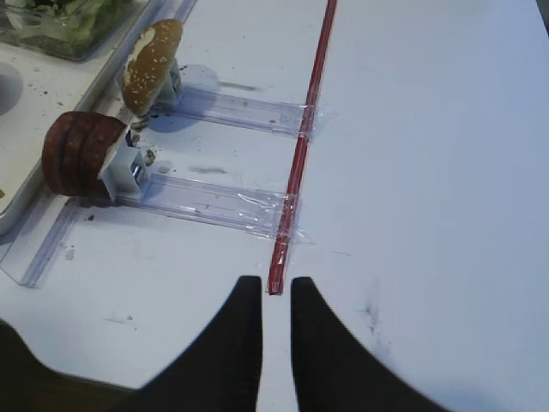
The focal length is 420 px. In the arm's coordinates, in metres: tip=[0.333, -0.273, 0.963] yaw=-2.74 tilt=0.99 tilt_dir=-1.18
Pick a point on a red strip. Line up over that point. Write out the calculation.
Red strip: at (300, 154)
Where the gripper would land: (269, 406)
Gap right in the picture: about 0.027 m
Gap up in the picture: about 0.202 m
Picture right, in the arm's axes = (cos(yaw), sin(yaw)) = (cos(-2.74), sin(-2.74)) = (-0.920, -0.391)
Picture up, in the arm's axes = (-sin(yaw), cos(yaw)) = (0.391, -0.920)
Move = gap right * picture right + gap up * picture up = 0.027 * (-0.920, -0.391) + 0.202 * (0.391, -0.920) = (0.054, -0.196) m
Goal = tip + move = (0.333, -0.273) + (0.054, -0.196) = (0.387, -0.469) m
Length of the move = sqrt(0.054^2 + (-0.196)^2) = 0.203 m
Lined up before the move (within 0.02 m)? 0.203 >= 0.02, so no
